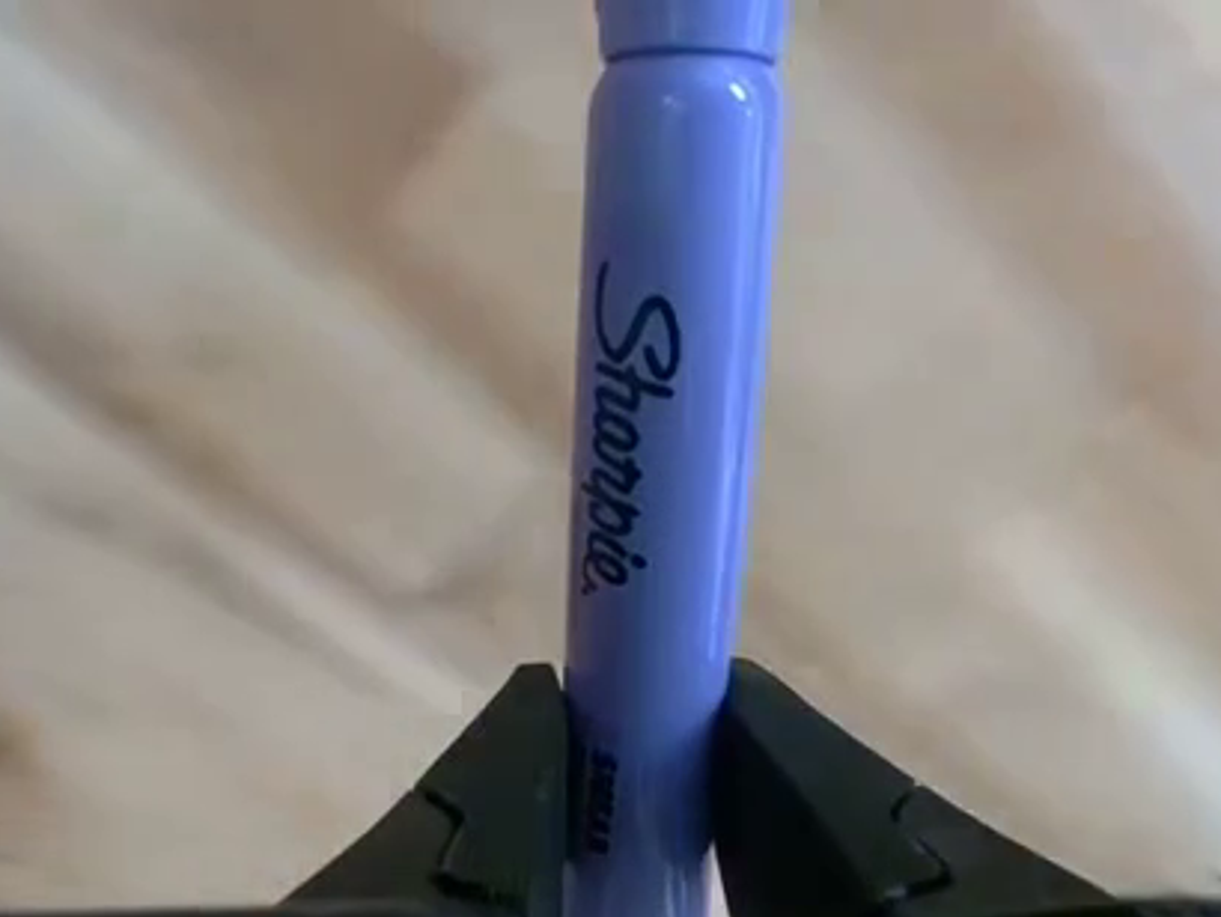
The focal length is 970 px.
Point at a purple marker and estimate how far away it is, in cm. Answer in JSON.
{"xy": [683, 144], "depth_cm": 7.5}
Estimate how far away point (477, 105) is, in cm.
16.0
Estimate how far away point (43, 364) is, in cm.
15.8
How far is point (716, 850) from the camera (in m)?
0.093
